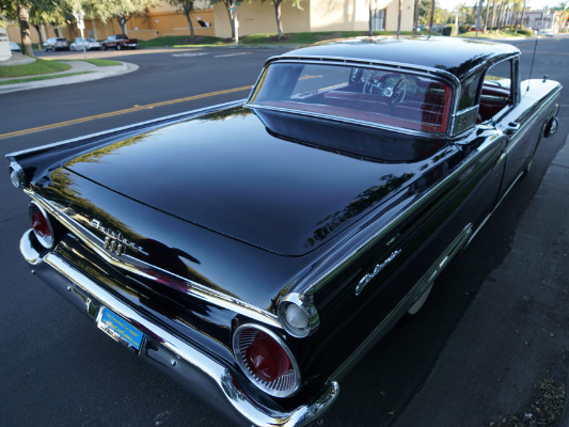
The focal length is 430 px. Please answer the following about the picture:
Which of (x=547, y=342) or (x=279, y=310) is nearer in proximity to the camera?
(x=279, y=310)

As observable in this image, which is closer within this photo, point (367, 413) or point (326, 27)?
point (367, 413)

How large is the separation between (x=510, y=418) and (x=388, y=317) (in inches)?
33.5

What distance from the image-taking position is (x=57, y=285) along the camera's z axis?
90.1 inches

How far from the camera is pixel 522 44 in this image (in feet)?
118

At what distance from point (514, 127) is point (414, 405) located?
2137 mm

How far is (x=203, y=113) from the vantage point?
3487mm

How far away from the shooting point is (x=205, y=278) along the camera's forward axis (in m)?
1.66

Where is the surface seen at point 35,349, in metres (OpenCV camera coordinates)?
(-1.47, 0.80, 2.55)

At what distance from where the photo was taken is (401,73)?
2.84 metres

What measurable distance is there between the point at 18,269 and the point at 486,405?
11.0 ft

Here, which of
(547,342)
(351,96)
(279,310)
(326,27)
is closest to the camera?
(279,310)

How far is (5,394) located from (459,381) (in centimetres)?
241

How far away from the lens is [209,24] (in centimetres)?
4705

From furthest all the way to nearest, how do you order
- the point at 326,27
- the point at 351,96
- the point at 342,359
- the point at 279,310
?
the point at 326,27
the point at 351,96
the point at 342,359
the point at 279,310

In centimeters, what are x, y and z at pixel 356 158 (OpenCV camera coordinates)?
(39, -30, 237)

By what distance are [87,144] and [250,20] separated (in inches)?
1758

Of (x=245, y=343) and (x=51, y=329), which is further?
(x=51, y=329)

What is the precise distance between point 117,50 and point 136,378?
134 ft

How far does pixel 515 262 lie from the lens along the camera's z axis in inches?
139

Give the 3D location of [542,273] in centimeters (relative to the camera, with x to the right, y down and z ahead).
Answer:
(200, 47, 336)

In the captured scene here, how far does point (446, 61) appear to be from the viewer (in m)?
2.87

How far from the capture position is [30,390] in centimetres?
228
